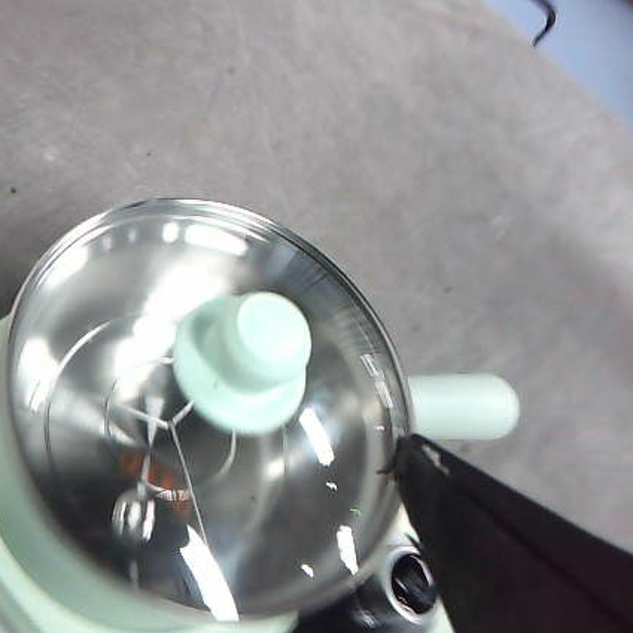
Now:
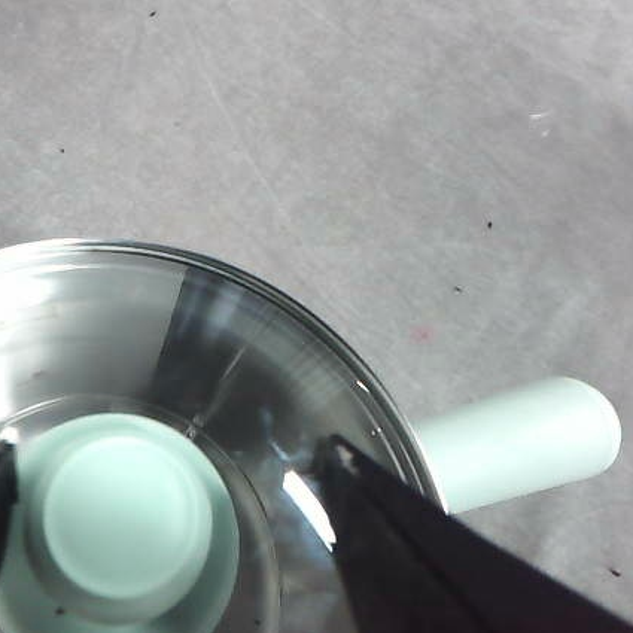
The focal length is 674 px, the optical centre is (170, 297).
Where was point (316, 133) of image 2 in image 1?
[335, 191]
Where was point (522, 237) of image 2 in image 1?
[469, 305]
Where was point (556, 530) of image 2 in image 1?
hidden
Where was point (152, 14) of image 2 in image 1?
[230, 71]
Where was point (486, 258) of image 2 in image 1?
[441, 312]
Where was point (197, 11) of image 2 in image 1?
[263, 77]
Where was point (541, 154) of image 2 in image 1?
[494, 249]
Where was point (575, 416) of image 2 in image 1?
[491, 393]
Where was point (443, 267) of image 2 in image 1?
[409, 311]
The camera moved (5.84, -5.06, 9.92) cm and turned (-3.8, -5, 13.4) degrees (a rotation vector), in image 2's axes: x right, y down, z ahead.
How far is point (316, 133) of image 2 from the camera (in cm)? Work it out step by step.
Match in image 1: (335, 191)
Lens distortion: small
With the camera's turn undone = (335, 191) rotated by (3.8, 5, -13.4) degrees = (365, 98)
Disparity in x = 365 − 316 = 49 px
Pixels from centre = 365 − 170 = 195 px
Depth = (focal length × move right − pixels from centre × move ahead) ÷ disparity = (674 × 5.84 − 195 × 9.92) ÷ 49 = (3936.16 − 1934.4) ÷ 49 = 2001.76 ÷ 49 = 40.9 cm
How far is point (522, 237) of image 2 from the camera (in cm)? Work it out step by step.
Match in image 1: (469, 305)
Lens distortion: small
With the camera's turn undone = (469, 305) rotated by (3.8, 5, -13.4) degrees = (532, 180)
Disparity in y = 180 − 237 = -57 px
Pixels from centre = 180 − 297 = -117 px
Depth = (focal length × move down − pixels from centre × move ahead) ÷ disparity = (674 × (-5.06) − (-117) × 9.92) ÷ (-57) = (-3410.44 − (-1160.64)) ÷ (-57) = -2249.8 ÷ (-57) = 39.5 cm
